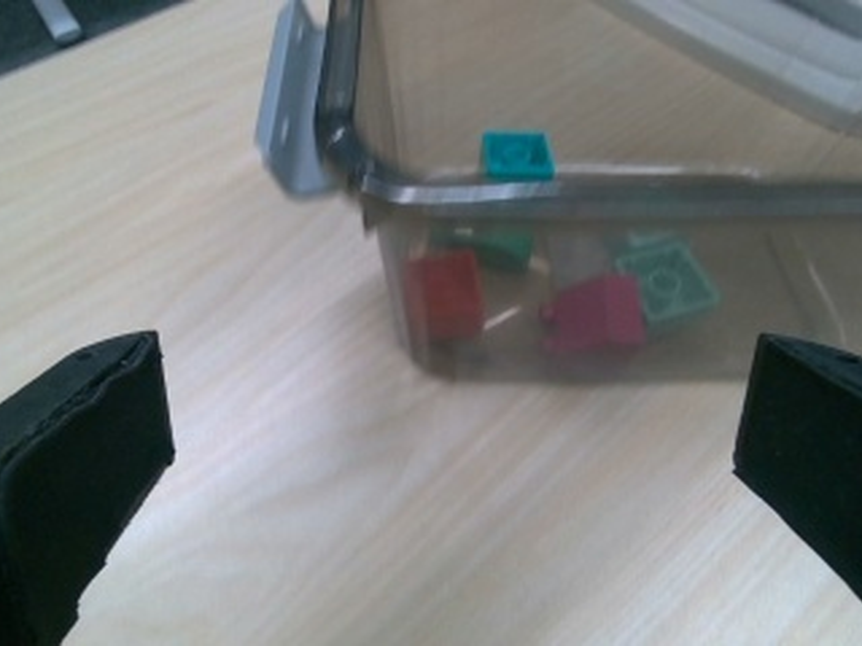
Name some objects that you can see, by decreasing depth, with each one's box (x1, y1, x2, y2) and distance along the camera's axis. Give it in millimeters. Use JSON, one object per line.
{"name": "teal toy block", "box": [482, 132, 555, 180], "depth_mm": 292}
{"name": "red toy block", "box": [541, 275, 646, 353], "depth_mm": 190}
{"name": "red toy block", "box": [404, 250, 485, 342], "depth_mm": 190}
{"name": "teal toy block", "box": [614, 240, 722, 331], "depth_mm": 175}
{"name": "teal toy block", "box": [431, 229, 533, 275], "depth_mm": 162}

